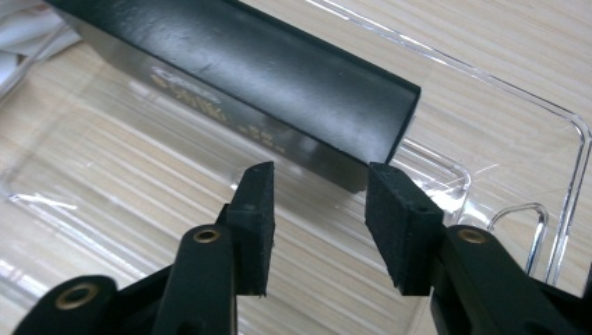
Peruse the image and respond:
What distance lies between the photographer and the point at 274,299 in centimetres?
17.1

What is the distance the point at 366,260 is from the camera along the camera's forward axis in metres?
0.179

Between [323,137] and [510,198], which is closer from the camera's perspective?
[323,137]

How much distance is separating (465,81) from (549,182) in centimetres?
8.6

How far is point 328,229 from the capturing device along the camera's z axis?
0.183 m

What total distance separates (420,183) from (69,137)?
22.5 cm

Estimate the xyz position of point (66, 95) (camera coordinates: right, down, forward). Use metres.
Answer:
(-0.151, -0.047, 0.199)

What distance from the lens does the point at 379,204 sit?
89 millimetres

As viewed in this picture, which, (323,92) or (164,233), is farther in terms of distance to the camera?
(164,233)

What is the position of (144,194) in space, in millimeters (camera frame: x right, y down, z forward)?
(-91, 17, 183)

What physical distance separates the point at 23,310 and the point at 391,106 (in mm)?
217

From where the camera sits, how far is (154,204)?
182 mm

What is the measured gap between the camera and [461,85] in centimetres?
21.4

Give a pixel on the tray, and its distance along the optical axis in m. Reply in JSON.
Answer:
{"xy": [557, 140], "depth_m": 0.205}

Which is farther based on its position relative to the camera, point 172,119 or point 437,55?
point 437,55

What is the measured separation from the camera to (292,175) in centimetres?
19.1

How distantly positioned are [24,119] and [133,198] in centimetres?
9.2

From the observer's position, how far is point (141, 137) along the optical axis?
0.634 feet

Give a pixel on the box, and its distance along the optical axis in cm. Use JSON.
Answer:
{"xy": [279, 69], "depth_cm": 12.5}
